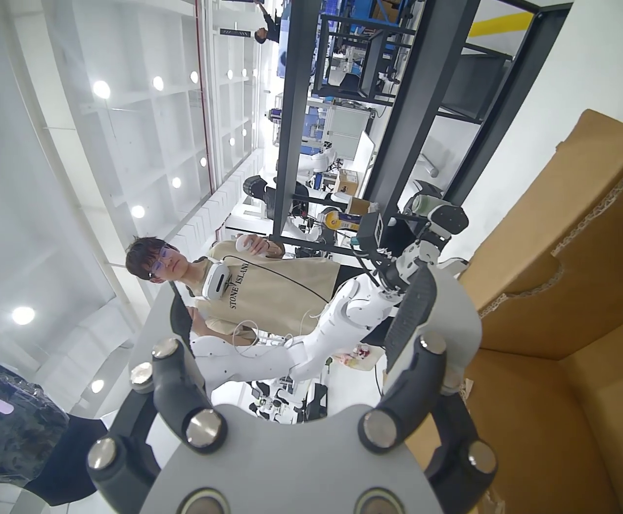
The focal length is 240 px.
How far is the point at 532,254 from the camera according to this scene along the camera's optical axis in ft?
0.574

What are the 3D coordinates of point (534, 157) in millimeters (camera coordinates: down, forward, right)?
(-158, 350, 355)

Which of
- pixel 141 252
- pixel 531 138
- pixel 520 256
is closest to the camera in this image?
pixel 520 256

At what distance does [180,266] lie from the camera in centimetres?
93.6

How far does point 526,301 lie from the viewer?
203 millimetres

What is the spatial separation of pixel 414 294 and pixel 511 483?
0.239 metres

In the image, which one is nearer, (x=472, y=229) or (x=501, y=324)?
(x=501, y=324)

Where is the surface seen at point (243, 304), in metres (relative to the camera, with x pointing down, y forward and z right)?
(0.193, 0.905, -0.265)

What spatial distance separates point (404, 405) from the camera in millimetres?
62

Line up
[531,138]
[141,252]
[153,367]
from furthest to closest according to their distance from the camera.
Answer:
1. [141,252]
2. [531,138]
3. [153,367]

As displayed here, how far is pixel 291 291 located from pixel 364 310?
1.525 ft

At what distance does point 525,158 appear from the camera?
0.368m

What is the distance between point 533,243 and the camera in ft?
0.581

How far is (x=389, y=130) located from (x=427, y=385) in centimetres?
88.2

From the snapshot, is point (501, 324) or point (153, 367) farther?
point (501, 324)

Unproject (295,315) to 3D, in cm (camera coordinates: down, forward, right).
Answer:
(23.1, 88.8, -6.1)

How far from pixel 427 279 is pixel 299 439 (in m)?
0.068

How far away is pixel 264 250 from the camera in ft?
3.185

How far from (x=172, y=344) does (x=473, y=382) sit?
28.7cm

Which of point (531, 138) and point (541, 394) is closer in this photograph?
point (541, 394)

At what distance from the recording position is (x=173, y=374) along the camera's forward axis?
0.069m

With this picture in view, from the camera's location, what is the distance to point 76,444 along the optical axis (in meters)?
0.334

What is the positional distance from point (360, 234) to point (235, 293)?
67.9 cm
